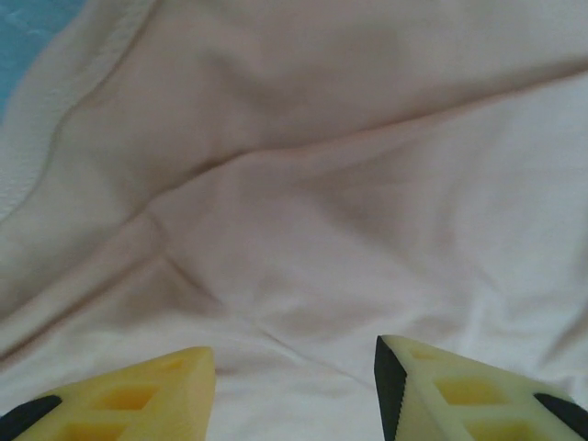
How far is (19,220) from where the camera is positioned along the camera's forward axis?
4.06 inches

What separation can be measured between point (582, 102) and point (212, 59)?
11.7 cm

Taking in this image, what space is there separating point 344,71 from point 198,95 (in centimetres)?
4.1

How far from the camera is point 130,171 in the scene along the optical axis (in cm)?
10.3

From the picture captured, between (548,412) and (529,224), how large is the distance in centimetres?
9.0

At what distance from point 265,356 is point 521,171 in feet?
0.360

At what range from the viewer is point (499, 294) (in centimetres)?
13.8

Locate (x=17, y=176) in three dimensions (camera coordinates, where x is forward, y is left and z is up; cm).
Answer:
(9.9, 7.5, 1.2)

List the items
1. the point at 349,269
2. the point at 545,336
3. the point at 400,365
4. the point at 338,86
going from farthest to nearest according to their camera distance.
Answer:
the point at 545,336 → the point at 349,269 → the point at 338,86 → the point at 400,365

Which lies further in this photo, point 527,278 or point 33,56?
point 527,278

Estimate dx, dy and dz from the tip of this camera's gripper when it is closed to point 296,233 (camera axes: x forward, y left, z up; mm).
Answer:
(23, -1, 31)

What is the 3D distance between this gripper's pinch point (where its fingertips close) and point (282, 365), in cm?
4.5

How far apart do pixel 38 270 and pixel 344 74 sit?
4.26 inches

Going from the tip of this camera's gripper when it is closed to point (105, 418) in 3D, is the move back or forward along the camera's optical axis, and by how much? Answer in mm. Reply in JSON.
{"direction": "back", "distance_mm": 34}

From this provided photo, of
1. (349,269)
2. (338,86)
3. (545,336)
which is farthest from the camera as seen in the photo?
(545,336)

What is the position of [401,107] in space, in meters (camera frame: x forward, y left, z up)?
(0.108, -0.034, 0.034)

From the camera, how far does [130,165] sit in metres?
0.102

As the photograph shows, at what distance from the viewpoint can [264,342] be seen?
13.0cm

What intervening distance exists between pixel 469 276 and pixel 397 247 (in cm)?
3.3

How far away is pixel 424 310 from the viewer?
0.443 feet

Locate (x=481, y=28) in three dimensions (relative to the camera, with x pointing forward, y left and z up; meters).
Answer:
(0.103, -0.055, 0.056)

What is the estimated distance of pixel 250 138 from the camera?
0.343 feet

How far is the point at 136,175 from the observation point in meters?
0.104

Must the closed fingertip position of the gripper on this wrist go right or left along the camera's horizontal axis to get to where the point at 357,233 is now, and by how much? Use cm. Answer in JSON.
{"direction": "right", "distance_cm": 2.2}

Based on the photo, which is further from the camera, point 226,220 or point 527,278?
point 527,278

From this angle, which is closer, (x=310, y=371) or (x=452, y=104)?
(x=452, y=104)

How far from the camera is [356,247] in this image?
0.400ft
